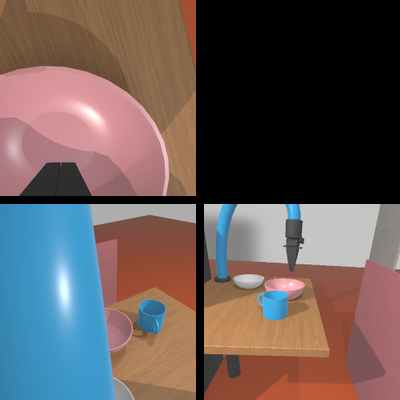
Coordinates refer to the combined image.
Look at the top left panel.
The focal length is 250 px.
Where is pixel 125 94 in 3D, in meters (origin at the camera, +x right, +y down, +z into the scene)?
(0.020, -0.003, 0.184)

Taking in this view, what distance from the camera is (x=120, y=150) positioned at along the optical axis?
25.4 cm

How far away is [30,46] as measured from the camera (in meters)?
0.233

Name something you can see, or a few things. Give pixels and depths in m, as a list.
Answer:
- bowl [49, 130]: 0.254 m

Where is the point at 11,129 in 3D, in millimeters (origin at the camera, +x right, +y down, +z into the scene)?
(-87, 32, 249)

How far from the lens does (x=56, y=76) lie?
0.689 ft

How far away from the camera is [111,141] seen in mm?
257

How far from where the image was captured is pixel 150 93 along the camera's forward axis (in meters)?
0.254

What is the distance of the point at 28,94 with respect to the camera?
0.759 ft

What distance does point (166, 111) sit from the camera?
261 millimetres

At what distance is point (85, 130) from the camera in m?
0.257
